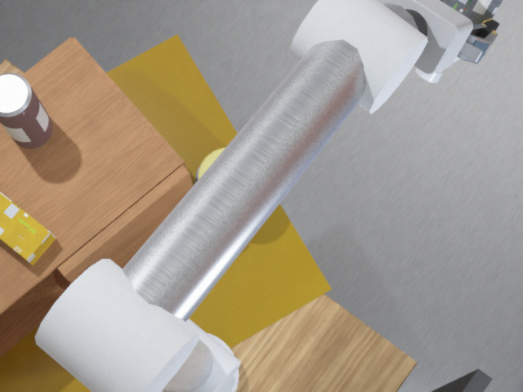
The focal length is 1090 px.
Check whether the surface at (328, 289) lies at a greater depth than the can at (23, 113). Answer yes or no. yes
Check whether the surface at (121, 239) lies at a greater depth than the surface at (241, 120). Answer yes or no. no
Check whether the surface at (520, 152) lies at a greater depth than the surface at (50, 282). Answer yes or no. yes
